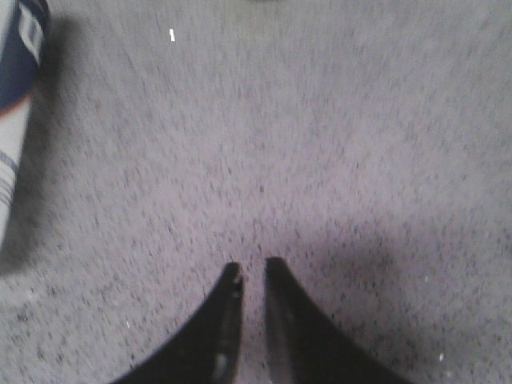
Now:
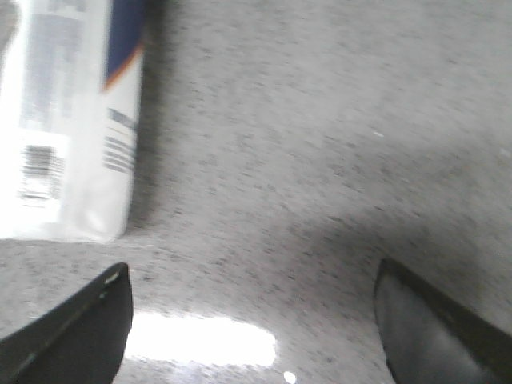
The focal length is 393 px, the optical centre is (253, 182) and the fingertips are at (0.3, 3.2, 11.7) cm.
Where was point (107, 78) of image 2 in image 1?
out of view
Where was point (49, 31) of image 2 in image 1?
out of view
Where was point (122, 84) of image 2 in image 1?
[5, 126]
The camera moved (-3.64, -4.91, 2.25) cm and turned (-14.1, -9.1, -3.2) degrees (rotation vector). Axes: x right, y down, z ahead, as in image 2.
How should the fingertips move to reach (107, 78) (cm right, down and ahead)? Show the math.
In image 1: out of view, so can't triangulate
Estimated depth ≈ 22.3 cm
Right of the camera = (x − centre x) × depth / focal length = (107 − 253) × 22.3 / 393 = -8.3 cm
Down from the camera = (y − centre y) × depth / focal length = (78 − 182) × 22.3 / 393 = -5.9 cm
Offset = (right, down, depth) − fingertips = (-8.3, -5.9, 22.3) − (0.3, 3.2, 11.7) = (-8.6, -9.1, 10.6) cm
Would closing now pinch that exact spot? no
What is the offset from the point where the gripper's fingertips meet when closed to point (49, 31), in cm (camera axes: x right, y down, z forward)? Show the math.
In image 1: out of view, so can't triangulate
Estimated depth ≈ 21.5 cm
Right of the camera ≈ -11.0 cm
Down from the camera ≈ -8.2 cm
Offset = (right, down, depth) − fingertips = (-11.0, -8.2, 21.5) − (0.3, 3.2, 11.7) = (-11.3, -11.4, 9.8) cm
Would closing now pinch that exact spot? no
